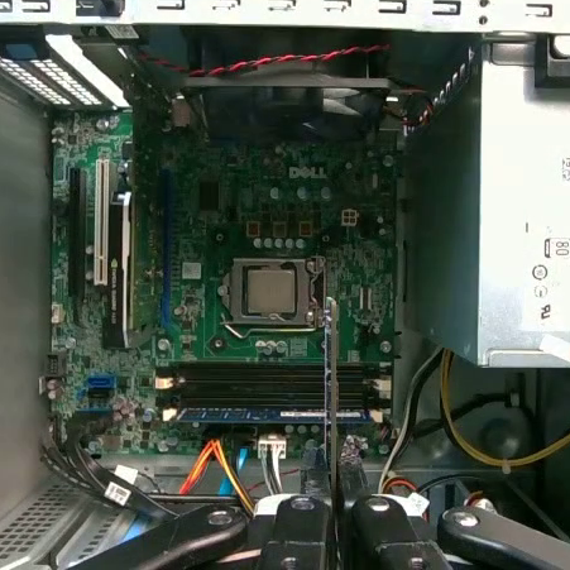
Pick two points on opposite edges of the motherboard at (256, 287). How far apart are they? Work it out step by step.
Actual size ≈ 24.3 cm
Endpoints: (52, 280), (396, 293)
Size in the image = sqrt((396 - 52)^2 + (293 - 280)^2) = 344 px
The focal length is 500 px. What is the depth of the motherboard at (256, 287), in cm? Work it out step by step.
Depth = focal length * actual size / size in the image = 500 * 24.3 / 344 = 35.3 cm
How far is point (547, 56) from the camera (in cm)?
20.3
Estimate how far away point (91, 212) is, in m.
0.350
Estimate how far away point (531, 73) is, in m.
0.212
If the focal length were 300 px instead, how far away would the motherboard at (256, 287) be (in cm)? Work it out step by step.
Depth = focal length * actual size / size in the image = 300 * 24.3 / 344 = 21.2 cm
